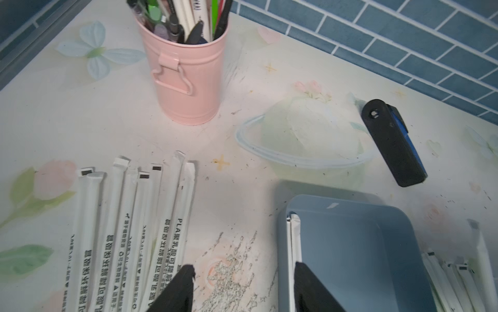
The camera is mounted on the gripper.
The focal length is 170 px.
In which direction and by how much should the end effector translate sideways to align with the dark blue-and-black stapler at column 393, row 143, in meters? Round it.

right 0.27

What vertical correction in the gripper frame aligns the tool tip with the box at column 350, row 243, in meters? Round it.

down 0.12

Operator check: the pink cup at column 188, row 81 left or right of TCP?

left

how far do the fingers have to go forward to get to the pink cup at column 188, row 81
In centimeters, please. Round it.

14

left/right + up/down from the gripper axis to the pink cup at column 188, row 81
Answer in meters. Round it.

left 0.06, then up 0.08

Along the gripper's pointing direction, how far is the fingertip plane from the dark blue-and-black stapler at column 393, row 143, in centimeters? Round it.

24

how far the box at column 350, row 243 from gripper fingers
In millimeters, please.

224

